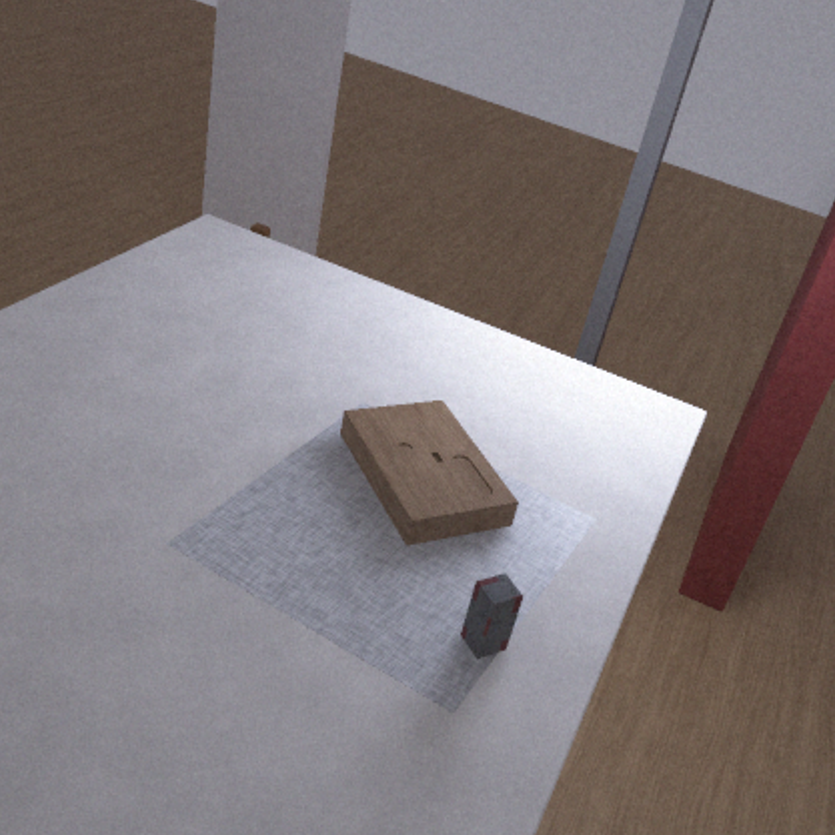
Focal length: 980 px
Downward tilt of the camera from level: 34°
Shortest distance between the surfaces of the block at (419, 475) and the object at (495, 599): 12.4 cm
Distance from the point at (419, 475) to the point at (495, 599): 22.3 cm
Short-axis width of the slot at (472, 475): 2.3 cm
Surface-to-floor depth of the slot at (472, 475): 0.4 cm
